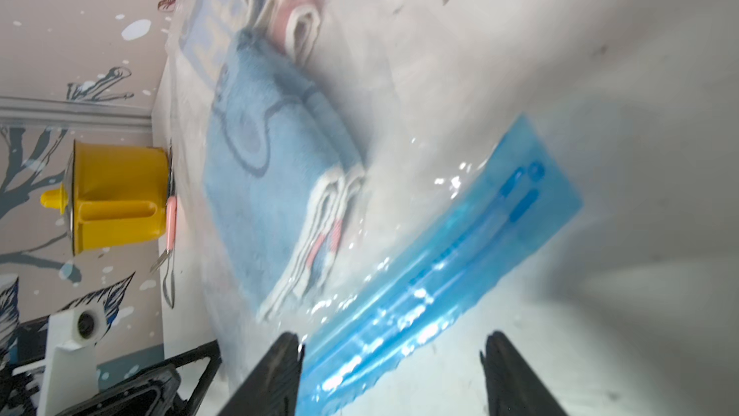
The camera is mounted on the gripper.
How far is the towel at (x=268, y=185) in front of your fingers, counting only the gripper's forward direction, in cm? Around 10.4 cm to go.
Along the approach axis, how far is the strip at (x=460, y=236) ahead of the jaws, in cm? 4.2 cm along the approach axis.
For alignment with the strip, would you move the gripper left or right? Right.
Tell me whether the towel is left or right of the end effector. Left, I think.
